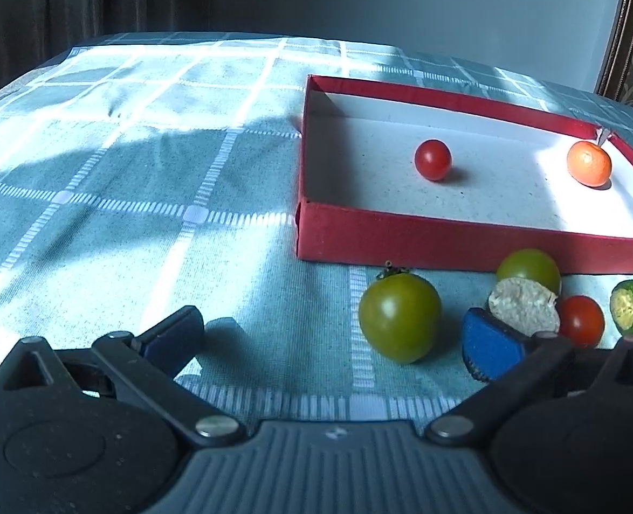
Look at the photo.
> Which object lies further away from the lens, the red shallow box located at (455, 243) or the point at (184, 426)?
The red shallow box located at (455, 243)
> Could you check which is nearer to the camera, the orange located at (588, 164) or the large green tomato located at (399, 317)?
The large green tomato
> Tell me how much more distant the point at (46, 113) is than the red cherry tomato located at (432, 159). Give it in mm.
43 mm
> Camera-to-point at (598, 284) range in mm?
203 mm
> Pick the nearer of the point at (455, 424) and the point at (533, 163).
The point at (455, 424)
> What is the depth value of the point at (238, 111) in mm?
319 mm
> How far away from the viewer does the point at (386, 57) sit in mm?
514 mm
